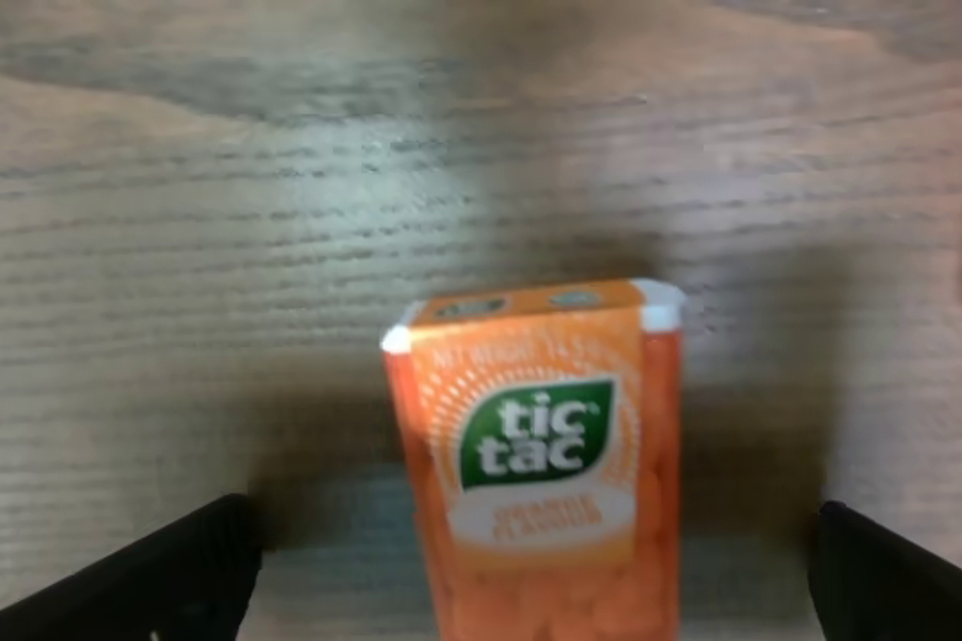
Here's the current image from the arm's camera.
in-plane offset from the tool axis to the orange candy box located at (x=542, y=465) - Right 3 mm, then up 22 mm.
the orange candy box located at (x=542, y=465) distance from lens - 79 mm.
